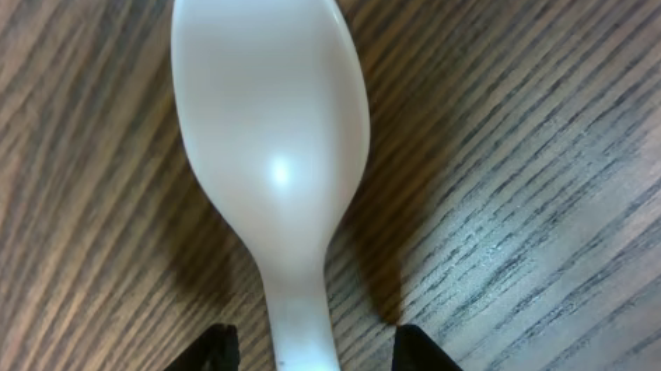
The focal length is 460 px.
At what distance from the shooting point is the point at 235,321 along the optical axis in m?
0.107

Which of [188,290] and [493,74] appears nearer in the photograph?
[493,74]

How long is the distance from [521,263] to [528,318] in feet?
0.049

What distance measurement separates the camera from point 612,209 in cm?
9.2

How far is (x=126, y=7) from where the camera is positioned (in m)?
0.079

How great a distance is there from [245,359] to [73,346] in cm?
4.5

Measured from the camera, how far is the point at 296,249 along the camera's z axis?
9.5cm

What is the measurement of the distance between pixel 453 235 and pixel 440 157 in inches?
0.70

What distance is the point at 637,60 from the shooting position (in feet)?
0.264

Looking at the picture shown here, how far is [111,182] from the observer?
93mm

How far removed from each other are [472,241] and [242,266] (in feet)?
0.163

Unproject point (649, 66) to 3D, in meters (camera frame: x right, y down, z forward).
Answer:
(0.055, -0.021, 0.081)

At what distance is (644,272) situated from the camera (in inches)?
3.83

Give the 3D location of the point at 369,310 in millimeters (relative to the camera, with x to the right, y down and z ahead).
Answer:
(9, 28, 104)

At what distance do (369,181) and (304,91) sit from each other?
0.022 metres

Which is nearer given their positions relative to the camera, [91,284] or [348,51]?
[348,51]

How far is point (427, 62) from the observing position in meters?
0.082

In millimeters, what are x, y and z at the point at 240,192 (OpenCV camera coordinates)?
(-18, 1, 90)

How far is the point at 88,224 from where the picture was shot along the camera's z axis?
0.320 ft

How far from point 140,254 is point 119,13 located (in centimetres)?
5.1
